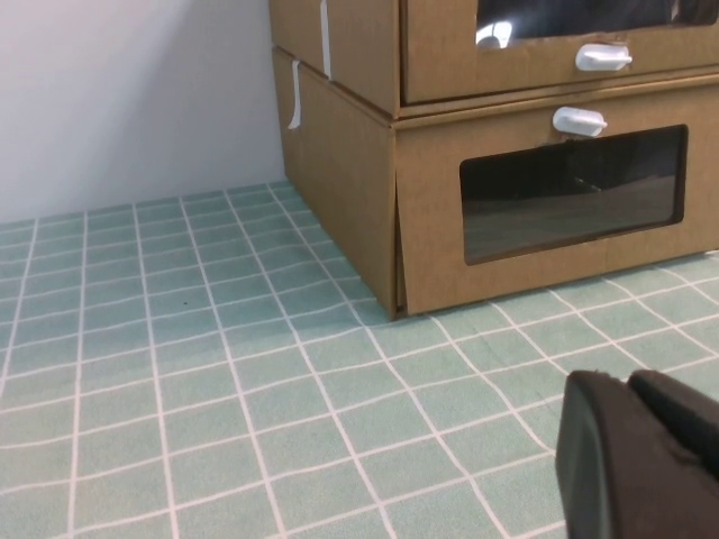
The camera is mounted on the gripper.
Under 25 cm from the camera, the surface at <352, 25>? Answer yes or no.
No
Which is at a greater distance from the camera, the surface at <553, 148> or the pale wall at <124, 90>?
The pale wall at <124, 90>
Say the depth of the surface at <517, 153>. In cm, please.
41.5 cm
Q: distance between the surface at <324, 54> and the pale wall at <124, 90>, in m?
0.212 m
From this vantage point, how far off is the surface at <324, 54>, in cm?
47.8 cm
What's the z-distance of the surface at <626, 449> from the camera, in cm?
8.9 cm
